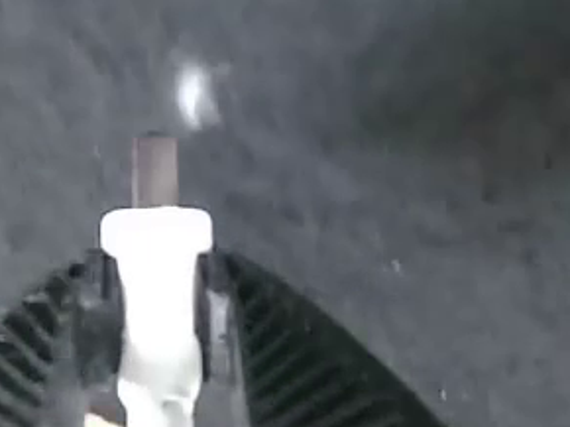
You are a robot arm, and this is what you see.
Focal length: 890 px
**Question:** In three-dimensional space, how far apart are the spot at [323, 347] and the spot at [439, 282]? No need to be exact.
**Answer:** The estimated distance from the spot at [439, 282] to the spot at [323, 347] is 0.07 m.

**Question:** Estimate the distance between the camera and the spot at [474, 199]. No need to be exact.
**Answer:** The spot at [474, 199] appears at a camera distance of 0.16 m.

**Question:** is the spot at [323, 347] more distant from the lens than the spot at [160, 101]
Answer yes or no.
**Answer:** No

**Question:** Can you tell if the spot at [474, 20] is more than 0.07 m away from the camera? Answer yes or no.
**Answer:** Yes

